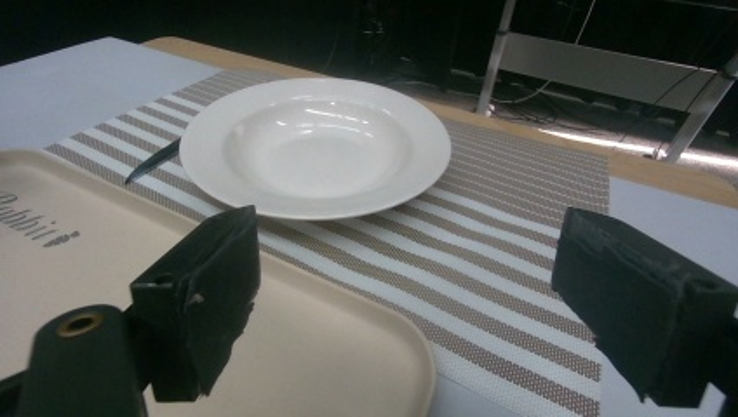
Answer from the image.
> depth of the spot at [340, 198]
264 millimeters.
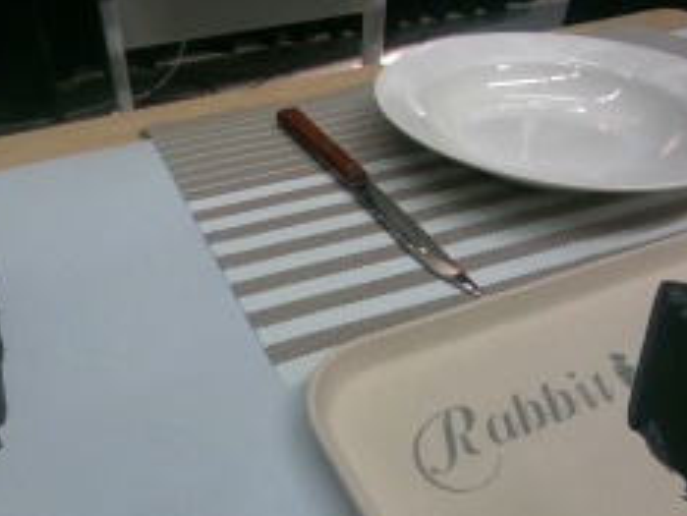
> depth of the spot at [355, 455]
222 millimeters.
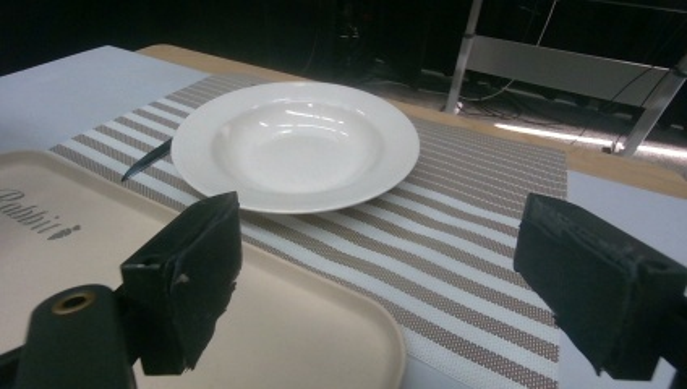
> depth of the spot at [153, 307]
61 millimeters.
